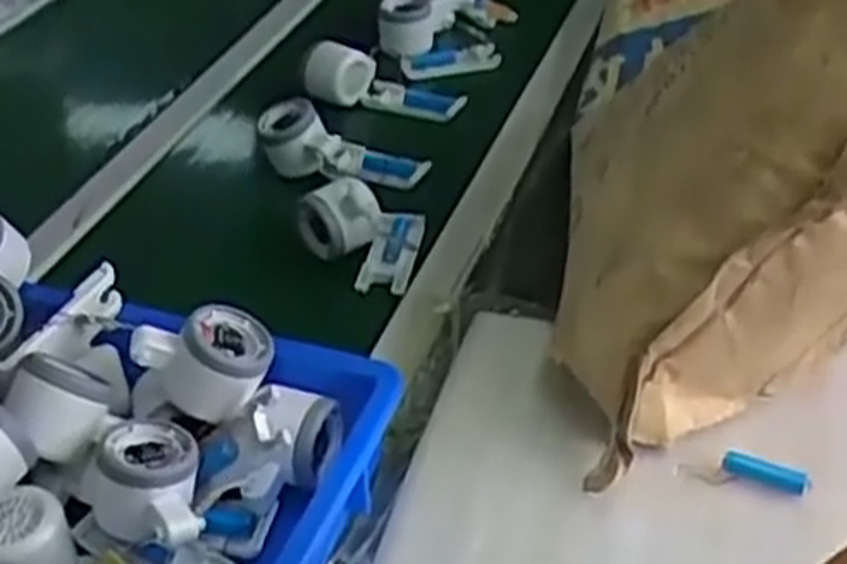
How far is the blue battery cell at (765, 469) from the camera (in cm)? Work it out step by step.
Opposite edges: (722, 458), (809, 485)
Real size ≈ 5.7 cm
Apparent size = sqrt((809 - 722)^2 + (485 - 458)^2) = 91 px
Focal length ≈ 1120 px
Distance = focal length * real size / apparent size = 1120 * 5.7 / 91 = 70.2 cm
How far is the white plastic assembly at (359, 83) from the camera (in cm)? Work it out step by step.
Opposite edges: (302, 61), (455, 115)
Real size ≈ 16.6 cm
Apparent size = sqrt((455 - 302)^2 + (115 - 61)^2) = 162 px
Distance = focal length * real size / apparent size = 1120 * 16.6 / 162 = 114.8 cm
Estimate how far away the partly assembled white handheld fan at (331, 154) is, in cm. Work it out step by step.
Opposite edges: (264, 111), (414, 187)
Real size ≈ 15.4 cm
Apparent size = sqrt((414 - 264)^2 + (187 - 111)^2) = 168 px
Distance = focal length * real size / apparent size = 1120 * 15.4 / 168 = 102.7 cm
